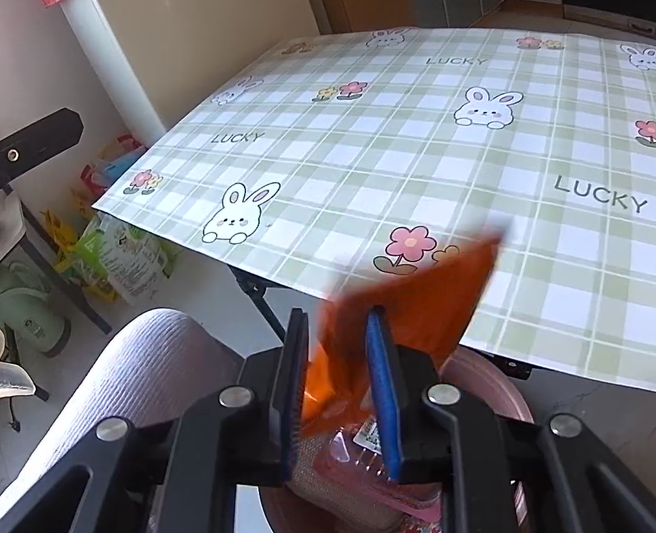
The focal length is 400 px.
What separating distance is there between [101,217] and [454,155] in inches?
36.59

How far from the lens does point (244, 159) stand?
50.1 centimetres

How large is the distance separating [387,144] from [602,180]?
0.237 meters

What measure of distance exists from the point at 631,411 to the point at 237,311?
931 millimetres

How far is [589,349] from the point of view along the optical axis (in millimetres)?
228

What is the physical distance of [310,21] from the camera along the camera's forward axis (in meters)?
0.859

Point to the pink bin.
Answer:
[496,405]

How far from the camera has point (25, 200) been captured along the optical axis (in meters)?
1.040

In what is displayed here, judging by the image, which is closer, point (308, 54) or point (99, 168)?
point (308, 54)

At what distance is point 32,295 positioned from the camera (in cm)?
99.0

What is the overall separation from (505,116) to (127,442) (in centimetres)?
46.2

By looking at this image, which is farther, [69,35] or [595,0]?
[595,0]

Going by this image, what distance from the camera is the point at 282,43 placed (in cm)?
78.6

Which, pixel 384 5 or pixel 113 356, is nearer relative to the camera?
pixel 113 356

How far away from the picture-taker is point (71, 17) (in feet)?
2.434

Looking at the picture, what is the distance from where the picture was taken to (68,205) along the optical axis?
116.4 cm

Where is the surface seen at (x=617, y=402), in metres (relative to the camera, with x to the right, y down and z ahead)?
(0.542, 0.276, 0.582)

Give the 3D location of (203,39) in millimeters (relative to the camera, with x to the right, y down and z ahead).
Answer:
(-259, -455, 694)
